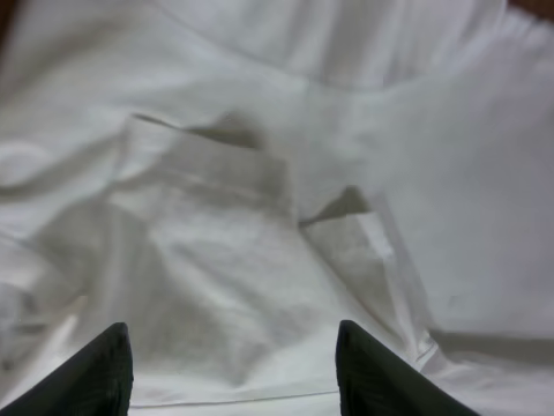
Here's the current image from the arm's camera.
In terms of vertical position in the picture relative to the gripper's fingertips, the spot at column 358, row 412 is further down.
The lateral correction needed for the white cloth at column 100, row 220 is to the left.
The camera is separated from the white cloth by 0.167 m.
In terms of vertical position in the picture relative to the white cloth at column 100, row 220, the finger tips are further down.
